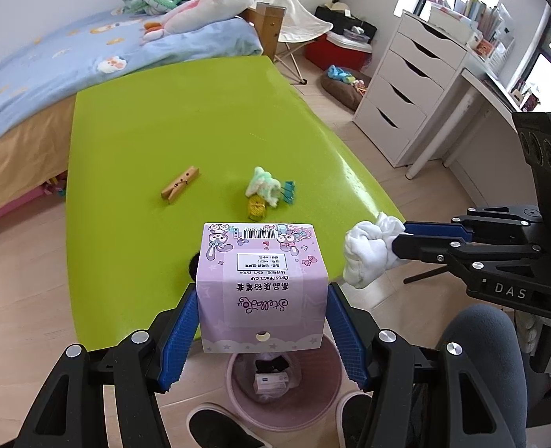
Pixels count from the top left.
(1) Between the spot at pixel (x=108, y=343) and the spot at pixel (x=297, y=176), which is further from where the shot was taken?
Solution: spot at pixel (x=297, y=176)
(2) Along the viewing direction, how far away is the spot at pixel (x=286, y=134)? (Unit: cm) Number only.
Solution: 38.5
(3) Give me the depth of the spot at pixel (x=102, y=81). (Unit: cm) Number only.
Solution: 39.2
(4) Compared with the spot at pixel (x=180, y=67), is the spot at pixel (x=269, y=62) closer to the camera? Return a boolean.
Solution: false
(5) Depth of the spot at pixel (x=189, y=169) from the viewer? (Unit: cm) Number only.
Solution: 29.1
